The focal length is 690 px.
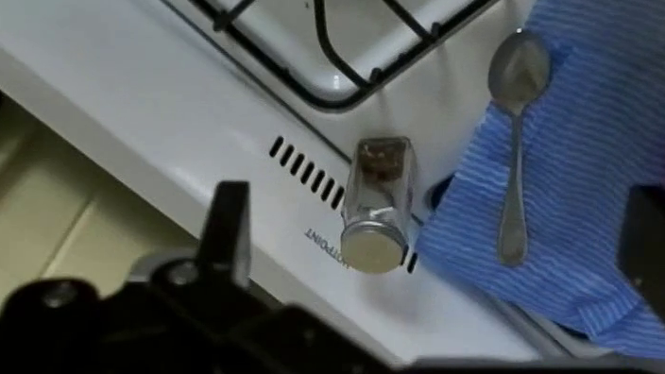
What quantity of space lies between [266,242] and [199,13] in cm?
17.1

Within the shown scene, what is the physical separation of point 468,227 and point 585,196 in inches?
3.45

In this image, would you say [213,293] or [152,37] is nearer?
[213,293]

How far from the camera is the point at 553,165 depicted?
495 millimetres

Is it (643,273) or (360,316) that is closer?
(643,273)

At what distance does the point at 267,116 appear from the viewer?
1.706 feet

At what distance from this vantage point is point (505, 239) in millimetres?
537

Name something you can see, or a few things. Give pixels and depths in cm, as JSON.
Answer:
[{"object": "spoon", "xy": [515, 166], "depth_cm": 50.3}, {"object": "blue striped cloth", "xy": [599, 166], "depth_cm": 48.5}]

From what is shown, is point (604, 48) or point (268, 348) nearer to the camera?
point (268, 348)

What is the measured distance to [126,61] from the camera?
46.1 cm

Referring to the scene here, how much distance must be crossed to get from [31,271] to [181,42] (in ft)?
0.620

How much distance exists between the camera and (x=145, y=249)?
0.537 m

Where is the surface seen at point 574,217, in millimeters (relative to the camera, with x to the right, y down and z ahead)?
(173, 21, 509)

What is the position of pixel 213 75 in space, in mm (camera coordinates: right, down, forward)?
(-88, -83, 502)

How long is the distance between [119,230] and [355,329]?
19.2cm

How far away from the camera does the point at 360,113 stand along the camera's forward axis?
524mm

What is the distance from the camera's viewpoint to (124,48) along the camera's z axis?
46.3 cm

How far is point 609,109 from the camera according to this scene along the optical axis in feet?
1.522
